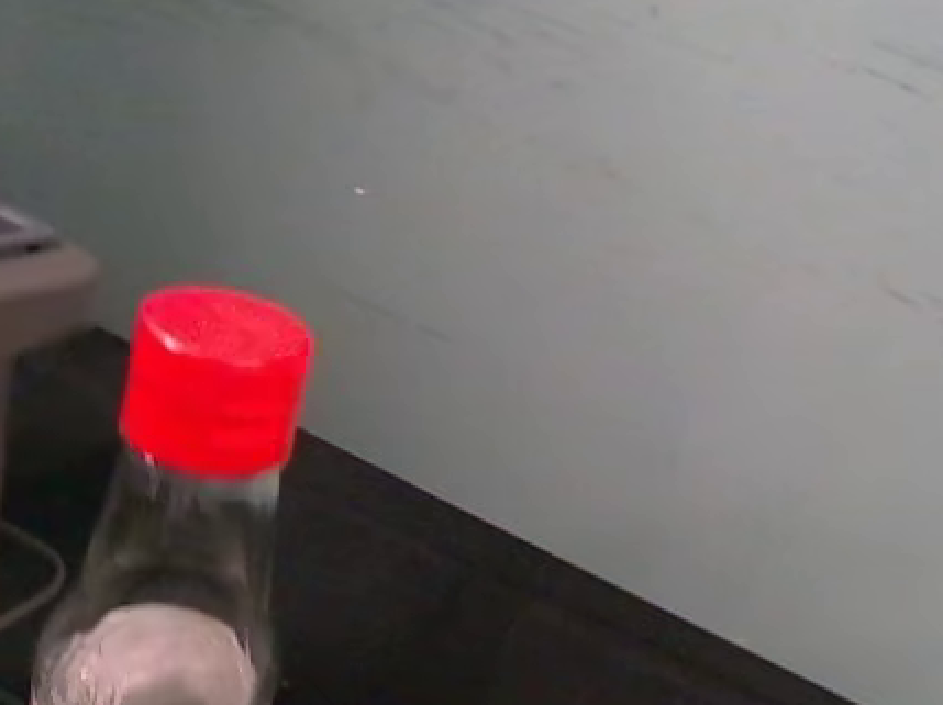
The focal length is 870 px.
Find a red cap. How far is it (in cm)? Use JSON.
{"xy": [216, 372], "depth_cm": 13.5}
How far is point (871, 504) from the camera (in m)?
0.693
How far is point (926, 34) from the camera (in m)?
0.557
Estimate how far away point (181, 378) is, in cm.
13.6
